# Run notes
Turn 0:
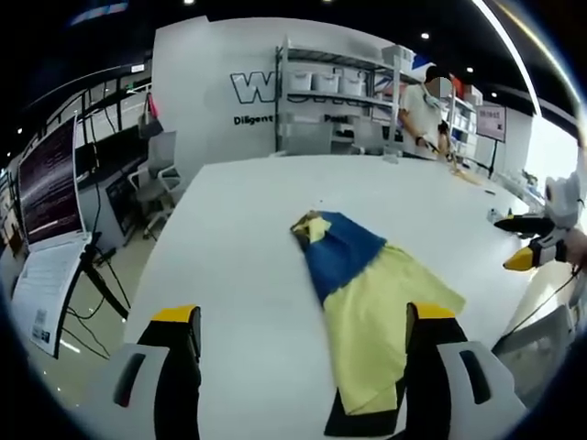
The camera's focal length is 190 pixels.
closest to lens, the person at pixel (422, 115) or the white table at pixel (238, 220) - the white table
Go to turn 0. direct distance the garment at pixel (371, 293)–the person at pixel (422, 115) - 161 cm
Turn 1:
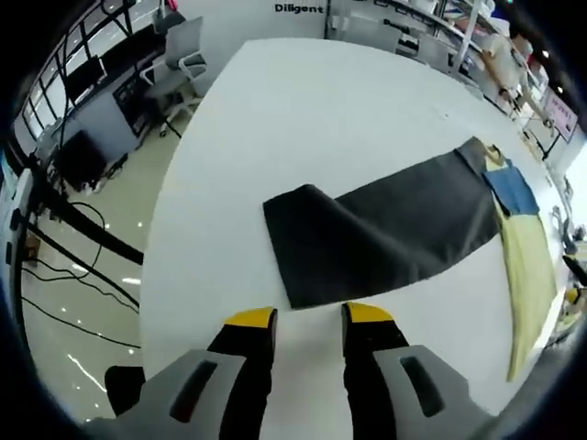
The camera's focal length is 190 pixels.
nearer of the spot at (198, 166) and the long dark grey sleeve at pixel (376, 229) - the long dark grey sleeve at pixel (376, 229)
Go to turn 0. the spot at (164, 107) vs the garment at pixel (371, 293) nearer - the garment at pixel (371, 293)
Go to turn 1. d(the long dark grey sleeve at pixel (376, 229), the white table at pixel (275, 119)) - 18 cm
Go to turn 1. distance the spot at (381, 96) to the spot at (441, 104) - 21 cm
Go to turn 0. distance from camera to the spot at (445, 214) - 55 cm
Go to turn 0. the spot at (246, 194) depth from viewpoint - 64 cm
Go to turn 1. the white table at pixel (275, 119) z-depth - 22 cm
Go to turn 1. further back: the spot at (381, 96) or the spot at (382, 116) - the spot at (381, 96)
